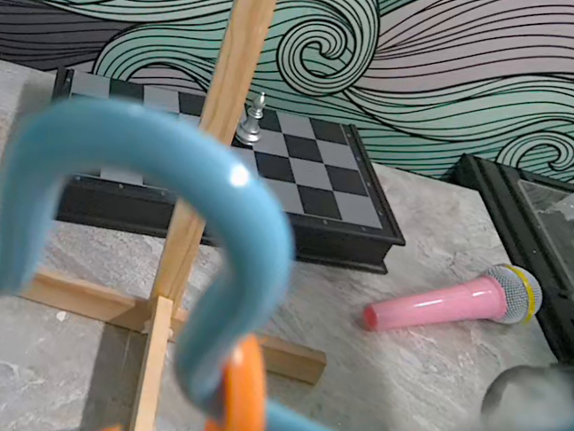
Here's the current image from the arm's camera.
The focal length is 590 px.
In this image, the depth of the spot at 236,102 is roughly 15 inches.
In this image, the depth of the spot at 465,111 is roughly 33 inches.
In this image, the depth of the spot at 544,279 is roughly 29 inches.
In this image, the depth of the spot at 417,338 is roughly 24 inches.
In this image, the depth of the spot at 331,277 is roughly 24 inches.
In this image, the depth of the spot at 314,122 is roughly 28 inches.
The spot at 135,416 is at a depth of 16 inches.
